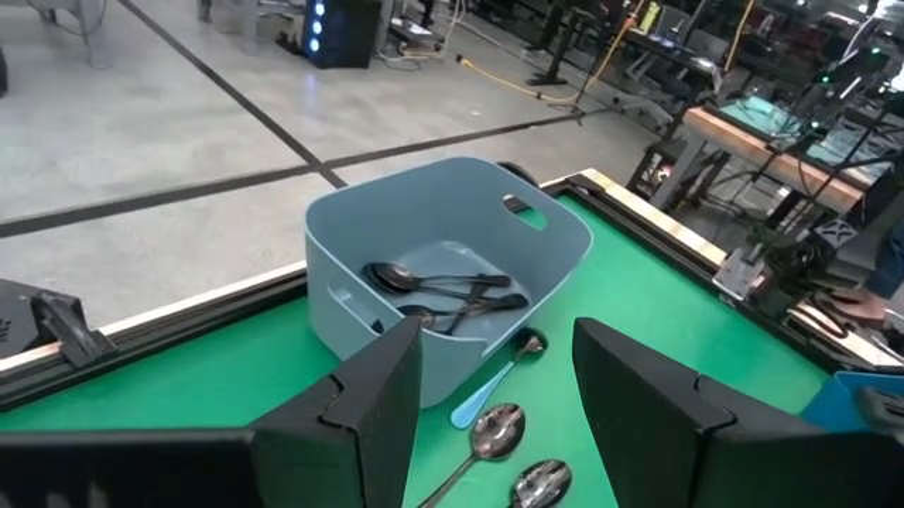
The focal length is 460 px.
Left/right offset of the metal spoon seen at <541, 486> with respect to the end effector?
Should be 5.6 cm right.
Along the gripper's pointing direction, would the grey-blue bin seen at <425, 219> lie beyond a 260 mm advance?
Yep.
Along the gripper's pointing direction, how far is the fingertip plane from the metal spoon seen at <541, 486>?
17.7 cm or so.
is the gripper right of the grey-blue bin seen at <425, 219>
Yep.
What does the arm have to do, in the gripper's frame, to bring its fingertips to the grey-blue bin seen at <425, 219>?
It's 4.7 cm left, 8.3 cm down and 41.6 cm forward.
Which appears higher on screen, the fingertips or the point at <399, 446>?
The fingertips are higher in the picture.
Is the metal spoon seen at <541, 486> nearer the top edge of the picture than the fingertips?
Nope.
